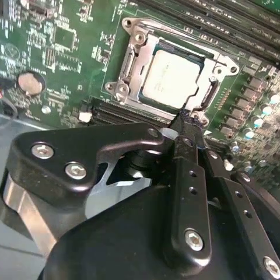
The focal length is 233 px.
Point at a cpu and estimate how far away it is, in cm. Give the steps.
Location: (171, 79)
Edge pixels: (148, 72), (196, 89)
Size in the image = √((196 - 148)² + (89 - 72)²) = 51 px
True size ≈ 4.2 cm
Distance from the camera = focal length × true size / size in the image = 233 × 4.2 / 51 = 19.2 cm
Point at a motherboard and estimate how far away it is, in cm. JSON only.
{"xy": [60, 64], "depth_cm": 19.8}
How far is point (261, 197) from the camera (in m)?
0.105
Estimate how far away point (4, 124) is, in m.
0.200
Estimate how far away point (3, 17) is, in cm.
17.8
